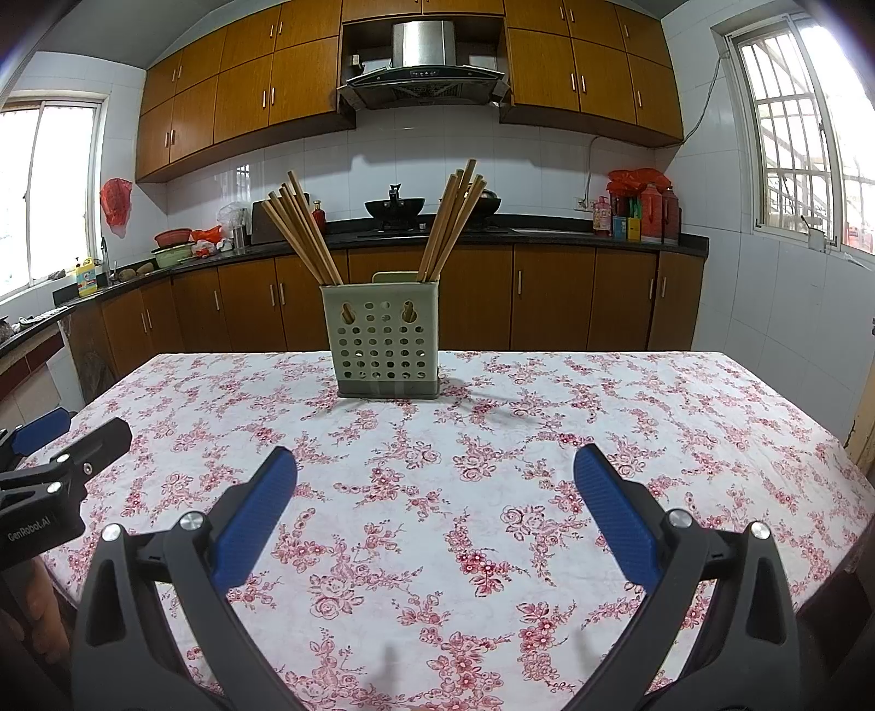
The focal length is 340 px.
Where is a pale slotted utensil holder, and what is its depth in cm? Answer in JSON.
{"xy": [384, 354], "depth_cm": 38.1}
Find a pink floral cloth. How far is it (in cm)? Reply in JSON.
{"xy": [436, 564], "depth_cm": 19.5}
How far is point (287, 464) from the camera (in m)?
0.102
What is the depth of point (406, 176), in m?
1.785
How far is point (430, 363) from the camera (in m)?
0.386
